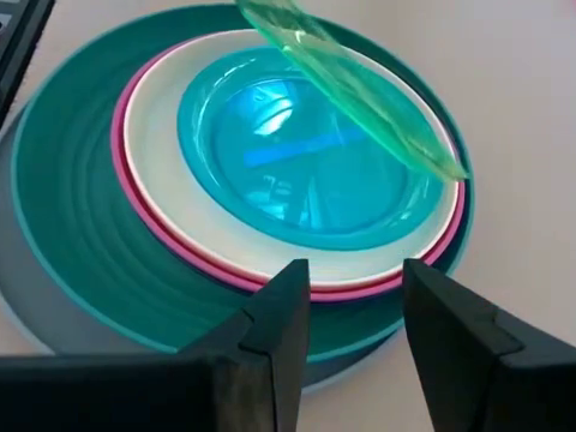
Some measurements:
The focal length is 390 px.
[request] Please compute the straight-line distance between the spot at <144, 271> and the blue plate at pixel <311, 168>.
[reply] Around 101 mm
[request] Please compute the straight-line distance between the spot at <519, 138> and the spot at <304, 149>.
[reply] Around 204 mm
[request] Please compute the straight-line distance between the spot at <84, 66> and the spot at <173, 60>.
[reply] Around 57 mm
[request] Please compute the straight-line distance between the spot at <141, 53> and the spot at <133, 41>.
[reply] Around 8 mm
